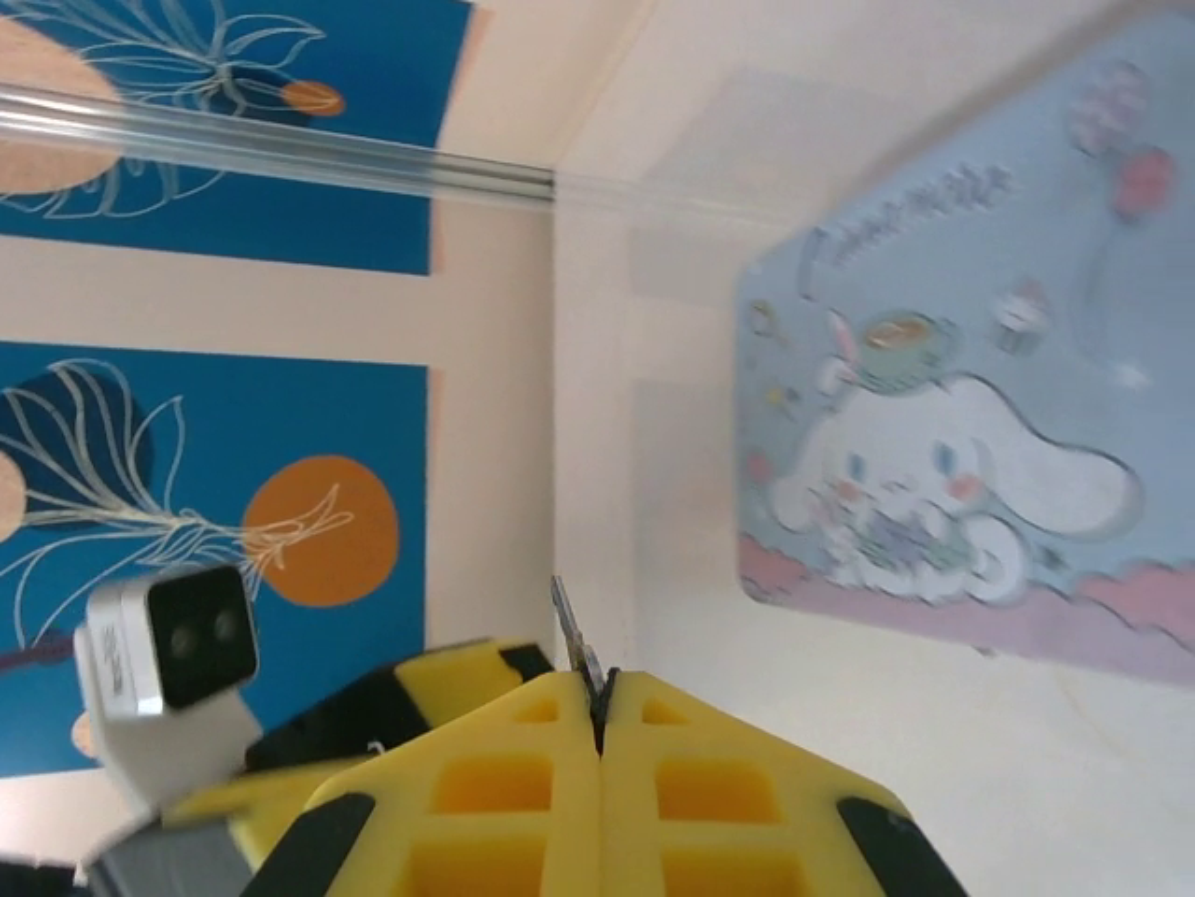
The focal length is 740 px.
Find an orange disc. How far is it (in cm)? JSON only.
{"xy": [329, 569], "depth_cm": 78.6}
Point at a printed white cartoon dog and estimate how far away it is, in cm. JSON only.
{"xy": [915, 456], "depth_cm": 19.7}
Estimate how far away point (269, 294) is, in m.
0.804
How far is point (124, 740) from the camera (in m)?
0.216
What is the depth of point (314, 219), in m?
0.830
